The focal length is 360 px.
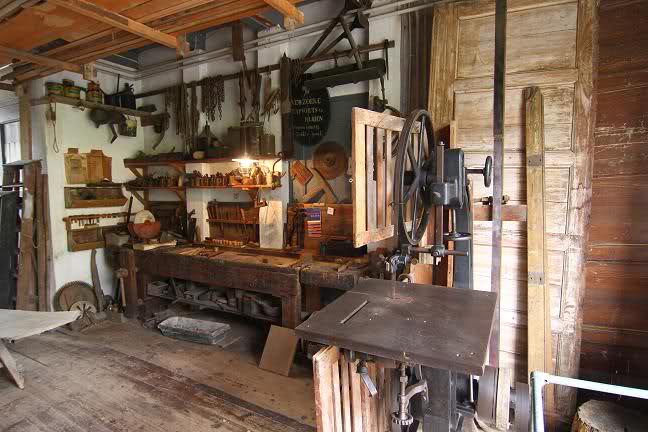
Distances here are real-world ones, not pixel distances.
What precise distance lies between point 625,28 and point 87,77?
12.2ft

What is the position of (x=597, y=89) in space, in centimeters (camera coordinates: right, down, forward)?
(172, -79, 227)

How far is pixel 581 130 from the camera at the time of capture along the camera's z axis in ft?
7.41

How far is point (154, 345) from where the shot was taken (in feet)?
11.3

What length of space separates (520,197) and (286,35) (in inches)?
100

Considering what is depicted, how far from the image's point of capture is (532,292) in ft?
7.81

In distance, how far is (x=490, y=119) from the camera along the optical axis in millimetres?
2510

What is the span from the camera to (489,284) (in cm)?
261

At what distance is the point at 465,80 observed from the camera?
255 centimetres

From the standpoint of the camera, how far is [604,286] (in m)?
2.35

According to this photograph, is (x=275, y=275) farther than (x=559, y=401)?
Yes

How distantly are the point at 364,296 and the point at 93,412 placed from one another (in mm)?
2114

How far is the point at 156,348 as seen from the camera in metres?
3.38

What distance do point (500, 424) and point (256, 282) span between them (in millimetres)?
2099

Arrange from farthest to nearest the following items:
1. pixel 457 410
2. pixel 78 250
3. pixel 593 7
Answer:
1. pixel 78 250
2. pixel 593 7
3. pixel 457 410

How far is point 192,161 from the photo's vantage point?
4004mm

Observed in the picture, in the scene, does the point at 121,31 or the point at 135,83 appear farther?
the point at 135,83

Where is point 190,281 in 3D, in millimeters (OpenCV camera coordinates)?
(-1448, 710, 3928)

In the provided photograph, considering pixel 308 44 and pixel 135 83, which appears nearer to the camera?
pixel 308 44

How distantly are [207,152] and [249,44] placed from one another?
1.20m

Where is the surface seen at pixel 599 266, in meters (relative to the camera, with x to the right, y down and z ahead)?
(1.79, 0.33, 2.35)

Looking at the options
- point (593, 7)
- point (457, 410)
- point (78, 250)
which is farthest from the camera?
point (78, 250)

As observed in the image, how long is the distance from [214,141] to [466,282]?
3.10 m
